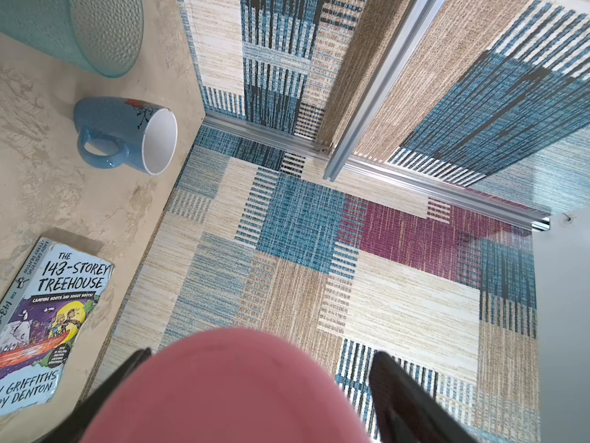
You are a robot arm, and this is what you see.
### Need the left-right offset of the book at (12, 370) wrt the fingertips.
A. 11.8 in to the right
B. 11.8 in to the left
B

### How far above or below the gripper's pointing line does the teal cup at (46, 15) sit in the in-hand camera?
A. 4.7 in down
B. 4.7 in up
B

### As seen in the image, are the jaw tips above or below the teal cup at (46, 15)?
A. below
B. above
A

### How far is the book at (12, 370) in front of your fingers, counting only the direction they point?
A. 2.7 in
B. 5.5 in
B

